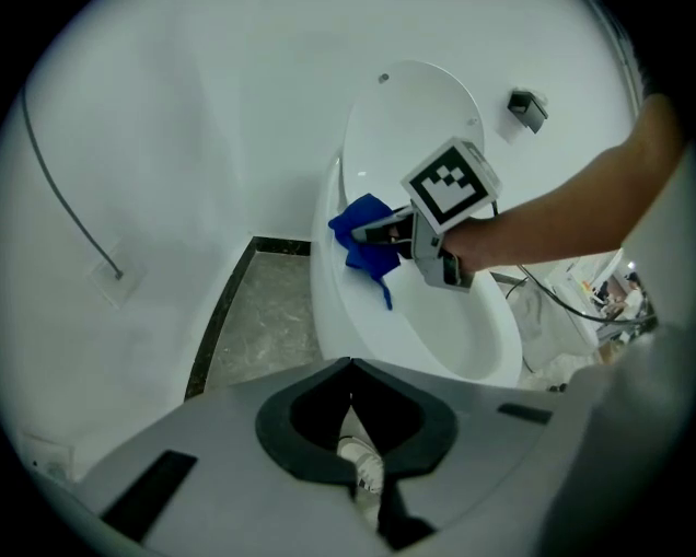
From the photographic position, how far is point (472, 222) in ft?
0.48

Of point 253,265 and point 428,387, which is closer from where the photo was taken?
point 428,387

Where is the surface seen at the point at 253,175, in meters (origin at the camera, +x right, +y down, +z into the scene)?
(-0.386, -0.419, 0.554)

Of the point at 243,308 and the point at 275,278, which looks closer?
the point at 243,308

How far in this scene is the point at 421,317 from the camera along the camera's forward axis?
43.3 cm

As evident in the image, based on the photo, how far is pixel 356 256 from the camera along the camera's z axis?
24.1 centimetres

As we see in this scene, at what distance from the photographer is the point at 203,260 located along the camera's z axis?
0.42 meters

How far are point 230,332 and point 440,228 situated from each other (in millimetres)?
666

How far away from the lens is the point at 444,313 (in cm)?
38.8

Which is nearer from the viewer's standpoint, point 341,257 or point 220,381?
point 341,257

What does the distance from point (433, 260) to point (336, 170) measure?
28.0 cm

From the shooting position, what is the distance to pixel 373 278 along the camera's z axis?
0.23 metres

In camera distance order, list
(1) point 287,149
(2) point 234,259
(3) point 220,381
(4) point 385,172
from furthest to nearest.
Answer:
1. (2) point 234,259
2. (1) point 287,149
3. (3) point 220,381
4. (4) point 385,172

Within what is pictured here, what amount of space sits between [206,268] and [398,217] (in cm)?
59.2

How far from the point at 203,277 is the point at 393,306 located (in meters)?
0.57

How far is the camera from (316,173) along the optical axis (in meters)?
0.58

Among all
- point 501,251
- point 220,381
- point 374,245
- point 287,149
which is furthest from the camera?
point 287,149

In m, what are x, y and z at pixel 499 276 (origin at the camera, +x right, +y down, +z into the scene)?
(1.308, -0.017, 1.127)

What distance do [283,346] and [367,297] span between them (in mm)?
446

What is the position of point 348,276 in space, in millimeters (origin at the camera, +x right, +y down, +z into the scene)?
(1, -3, 226)

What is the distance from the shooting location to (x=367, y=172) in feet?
1.09

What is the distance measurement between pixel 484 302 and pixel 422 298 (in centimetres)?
17.4

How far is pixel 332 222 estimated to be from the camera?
0.26m
